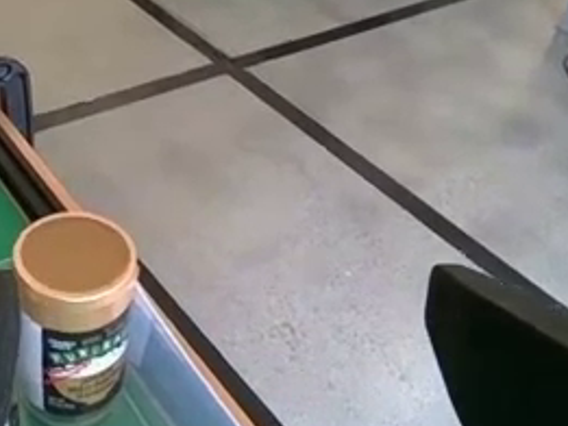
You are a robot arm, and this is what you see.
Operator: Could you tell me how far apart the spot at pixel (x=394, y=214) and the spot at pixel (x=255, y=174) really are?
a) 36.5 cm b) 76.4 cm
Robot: a)
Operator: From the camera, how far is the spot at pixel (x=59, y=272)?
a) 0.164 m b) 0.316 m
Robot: b)
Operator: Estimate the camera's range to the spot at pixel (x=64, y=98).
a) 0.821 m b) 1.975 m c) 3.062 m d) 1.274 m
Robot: b)
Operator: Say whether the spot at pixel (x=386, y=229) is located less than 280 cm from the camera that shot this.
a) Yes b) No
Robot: a)
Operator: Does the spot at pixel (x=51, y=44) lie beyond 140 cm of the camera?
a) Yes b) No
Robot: a)
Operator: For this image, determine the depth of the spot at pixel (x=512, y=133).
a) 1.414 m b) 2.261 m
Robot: b)
